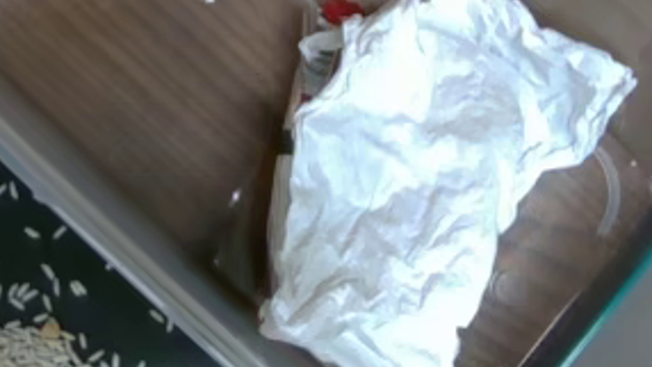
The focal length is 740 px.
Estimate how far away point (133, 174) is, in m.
0.299
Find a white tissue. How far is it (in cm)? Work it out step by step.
Position in the image: (466, 103)
Edges: (292, 131), (498, 240)
Apparent size = sqrt((498 - 292)**2 + (240 - 131)**2) = 233 px
Physical size ~ 8.0 cm
Distance = focal length * physical size / apparent size = 740 * 8.0 / 233 = 25.4 cm
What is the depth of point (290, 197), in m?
0.244
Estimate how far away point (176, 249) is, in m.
0.294
